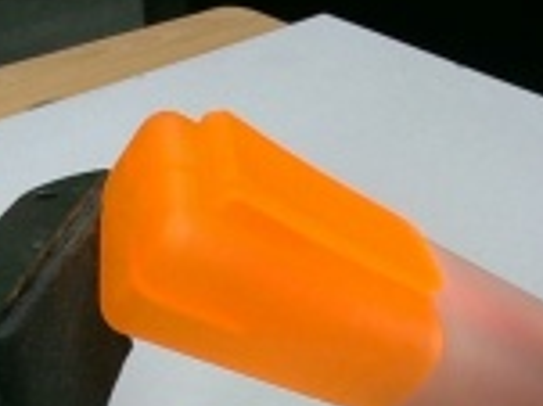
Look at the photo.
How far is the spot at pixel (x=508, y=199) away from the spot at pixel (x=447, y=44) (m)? 0.713 m.
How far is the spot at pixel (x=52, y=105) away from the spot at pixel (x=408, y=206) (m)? 0.215 m.
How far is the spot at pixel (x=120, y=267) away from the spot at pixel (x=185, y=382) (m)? 0.212 m.
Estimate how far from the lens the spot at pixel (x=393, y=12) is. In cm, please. 115.3 cm.
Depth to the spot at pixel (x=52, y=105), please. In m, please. 0.465 m.
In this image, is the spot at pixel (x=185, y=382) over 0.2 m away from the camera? Yes.
